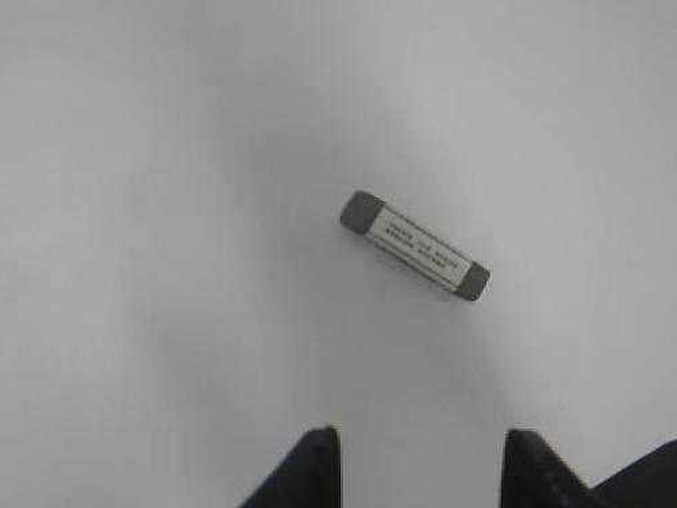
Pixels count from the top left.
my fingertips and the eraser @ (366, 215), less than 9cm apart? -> No.
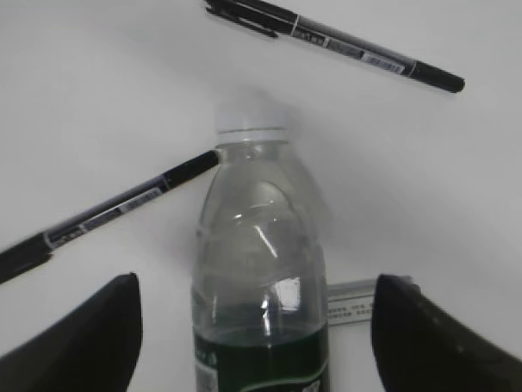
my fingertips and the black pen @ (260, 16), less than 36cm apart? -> Yes.
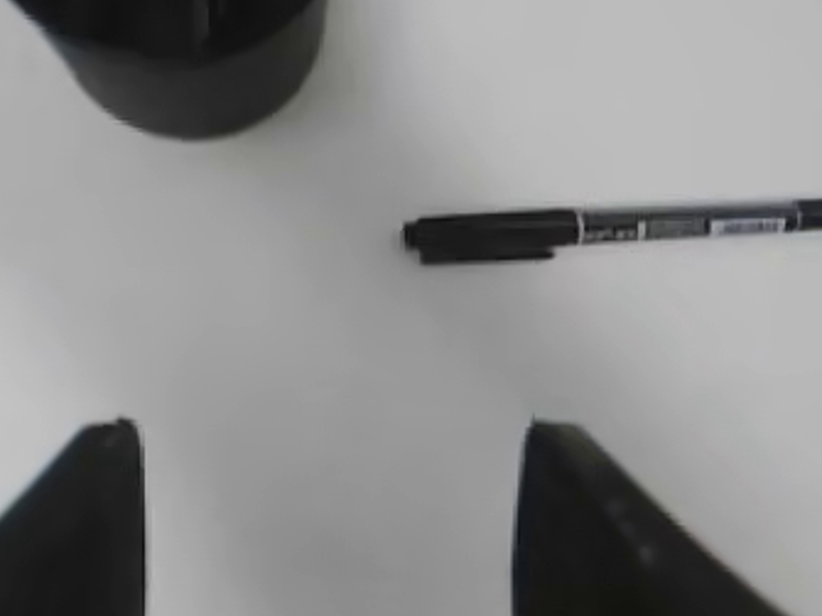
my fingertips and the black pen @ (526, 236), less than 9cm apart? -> No.
